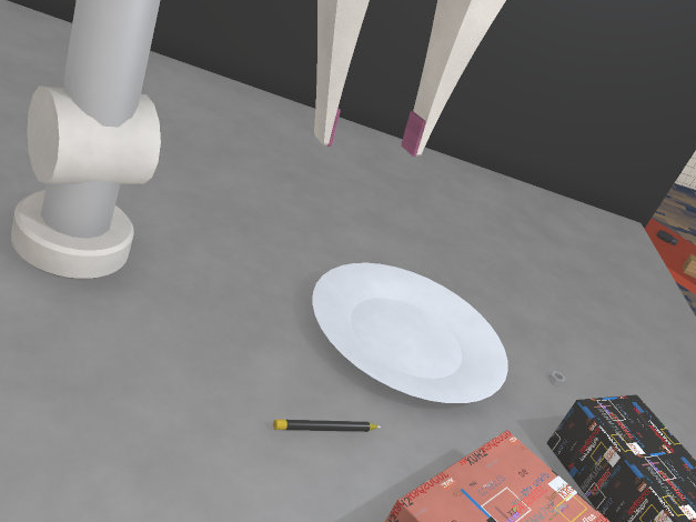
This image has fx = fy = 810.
Is the plate at (410, 332) nearer to the point the photo was taken from than the surface at (179, 68)? Yes or no? -> yes
Roughly how far is the surface at (30, 348) from the surface at (18, 250) in the actual scene? -> Around 13.0 centimeters, point to point.
In three-dimensional space, how far apart are the plate at (410, 332) and the box at (649, 489)? -> Straight line: 29.8 centimeters.
depth from camera for the surface at (436, 73) -> Maybe 43.7 centimeters.
Judging by depth only, is the surface at (18, 250) nearer to the viewer than the surface at (377, 283)? Yes or no? -> yes
Estimate the camera's range to the box at (649, 489). -> It's roughly 72.8 centimeters from the lens.
Estimate depth: the surface at (30, 348). -> 69.0 centimeters or so.
